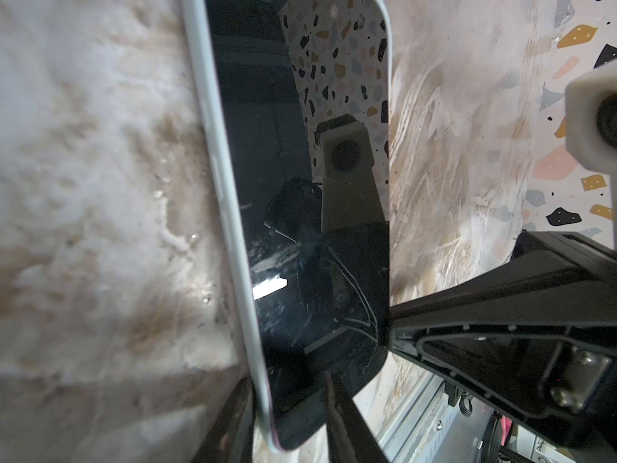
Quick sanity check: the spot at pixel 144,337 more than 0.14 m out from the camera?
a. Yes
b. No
b. No
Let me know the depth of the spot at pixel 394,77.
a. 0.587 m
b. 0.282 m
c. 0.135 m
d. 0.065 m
c. 0.135 m
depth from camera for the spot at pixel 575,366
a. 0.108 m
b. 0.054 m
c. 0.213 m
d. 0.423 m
a. 0.108 m
